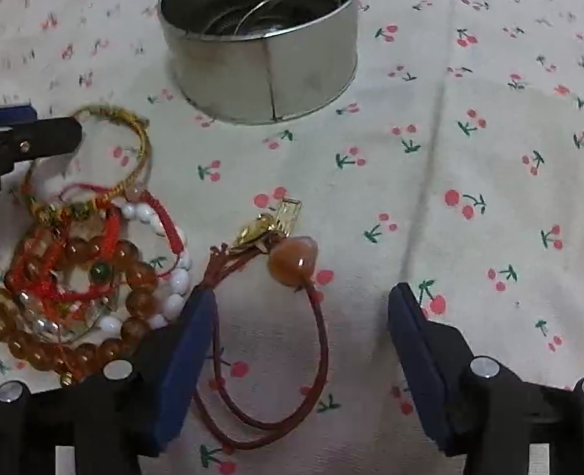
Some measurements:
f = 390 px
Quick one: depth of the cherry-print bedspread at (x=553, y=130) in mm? 145 mm
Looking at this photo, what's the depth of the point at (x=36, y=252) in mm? 145 mm
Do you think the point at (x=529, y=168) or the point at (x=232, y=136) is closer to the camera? the point at (x=529, y=168)
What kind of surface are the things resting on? They are resting on a whitish cloth printed with small red cherries and green leaves.
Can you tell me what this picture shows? A robot gripper's dark fingers reach toward a cord bracelet with an orange-brown stone, with a pile of beaded bracelets to the left and a round metal container behind.
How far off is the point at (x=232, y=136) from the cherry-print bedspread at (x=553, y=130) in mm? 151 mm
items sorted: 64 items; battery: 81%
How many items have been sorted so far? 64 items
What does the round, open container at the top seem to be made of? Shiny metal
